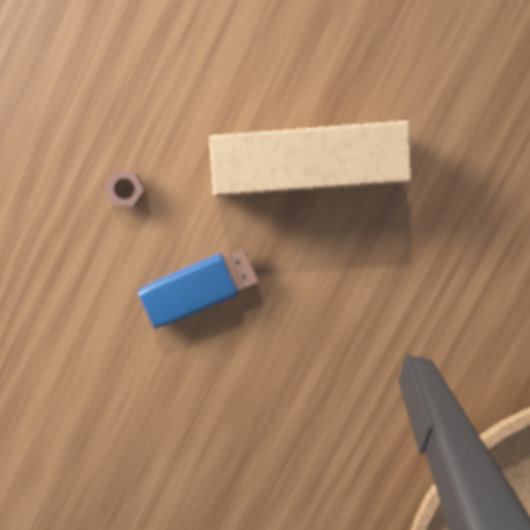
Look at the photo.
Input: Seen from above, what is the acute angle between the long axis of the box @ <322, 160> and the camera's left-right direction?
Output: 4°
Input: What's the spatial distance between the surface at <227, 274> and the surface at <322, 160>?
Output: 0.06 m
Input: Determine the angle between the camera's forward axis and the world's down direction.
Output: 8°
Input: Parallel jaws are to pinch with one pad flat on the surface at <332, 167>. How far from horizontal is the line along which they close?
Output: 90°
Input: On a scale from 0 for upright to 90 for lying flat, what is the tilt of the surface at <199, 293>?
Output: 90°
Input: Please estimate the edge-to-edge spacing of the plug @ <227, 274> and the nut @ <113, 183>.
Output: 0.03 m
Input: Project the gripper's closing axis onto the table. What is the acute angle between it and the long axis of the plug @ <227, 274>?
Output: 24°
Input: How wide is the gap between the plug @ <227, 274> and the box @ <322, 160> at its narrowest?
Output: 0.02 m
